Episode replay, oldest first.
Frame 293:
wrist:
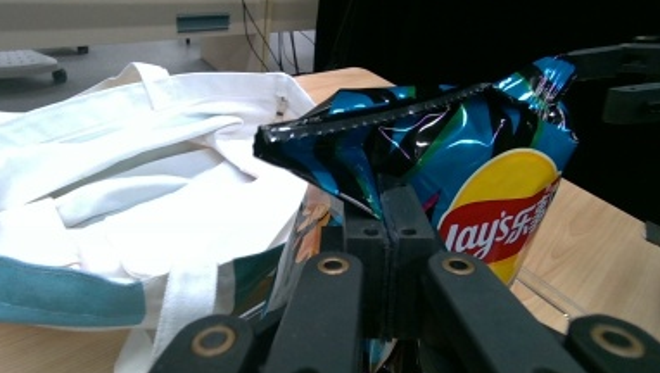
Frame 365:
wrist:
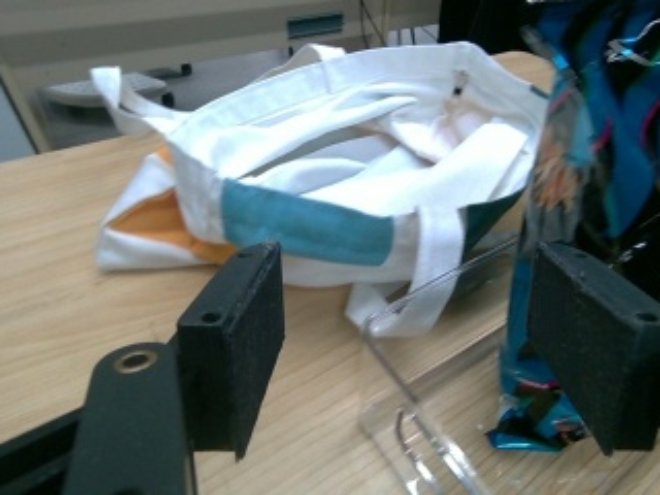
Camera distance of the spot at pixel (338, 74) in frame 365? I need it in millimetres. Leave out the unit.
408
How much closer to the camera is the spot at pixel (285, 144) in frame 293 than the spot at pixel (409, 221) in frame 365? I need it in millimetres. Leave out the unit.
140
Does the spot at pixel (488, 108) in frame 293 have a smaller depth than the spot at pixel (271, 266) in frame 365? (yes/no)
no
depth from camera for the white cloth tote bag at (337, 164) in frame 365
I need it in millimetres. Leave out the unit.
400
